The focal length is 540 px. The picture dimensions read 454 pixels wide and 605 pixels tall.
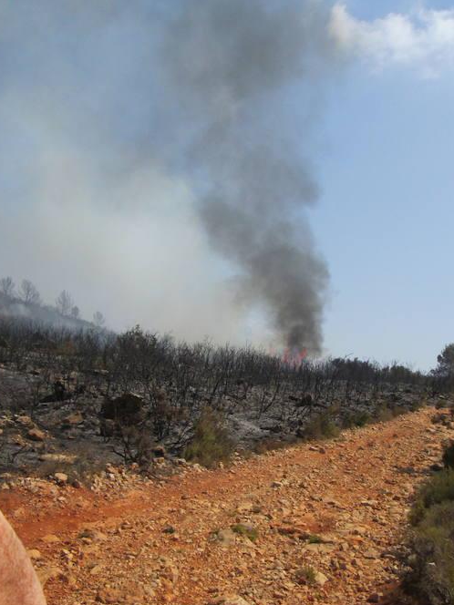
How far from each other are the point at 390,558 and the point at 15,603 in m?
5.57

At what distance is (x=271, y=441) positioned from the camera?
11750mm

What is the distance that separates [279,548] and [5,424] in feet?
19.1

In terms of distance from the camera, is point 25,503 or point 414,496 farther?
point 414,496

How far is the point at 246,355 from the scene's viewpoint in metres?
22.3

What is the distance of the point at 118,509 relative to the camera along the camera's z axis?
6.84 meters

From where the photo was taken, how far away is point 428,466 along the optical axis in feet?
34.3

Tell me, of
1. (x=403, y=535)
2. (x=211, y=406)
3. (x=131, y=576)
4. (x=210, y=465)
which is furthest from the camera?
(x=211, y=406)

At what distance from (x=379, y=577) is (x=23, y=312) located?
58.2 metres

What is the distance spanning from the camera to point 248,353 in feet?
75.2

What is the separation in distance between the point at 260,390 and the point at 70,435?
9192 millimetres

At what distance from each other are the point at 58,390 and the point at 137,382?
2865mm

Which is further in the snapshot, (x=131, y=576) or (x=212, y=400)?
(x=212, y=400)

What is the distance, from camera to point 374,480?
30.6 feet

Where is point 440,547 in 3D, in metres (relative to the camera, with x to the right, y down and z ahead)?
(2.00, 2.30, 4.92)

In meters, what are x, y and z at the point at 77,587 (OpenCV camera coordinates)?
(-1.33, 2.53, 4.62)

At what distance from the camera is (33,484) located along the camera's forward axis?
6.91 metres

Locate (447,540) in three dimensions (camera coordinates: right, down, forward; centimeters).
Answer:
(212, 230, 507)

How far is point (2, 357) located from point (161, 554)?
13.3 meters

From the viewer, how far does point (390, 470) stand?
10.1m

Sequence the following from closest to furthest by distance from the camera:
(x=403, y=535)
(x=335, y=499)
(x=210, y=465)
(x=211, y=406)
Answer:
(x=403, y=535), (x=335, y=499), (x=210, y=465), (x=211, y=406)

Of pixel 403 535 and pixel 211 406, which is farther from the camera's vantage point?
pixel 211 406

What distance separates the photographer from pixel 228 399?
15525 millimetres
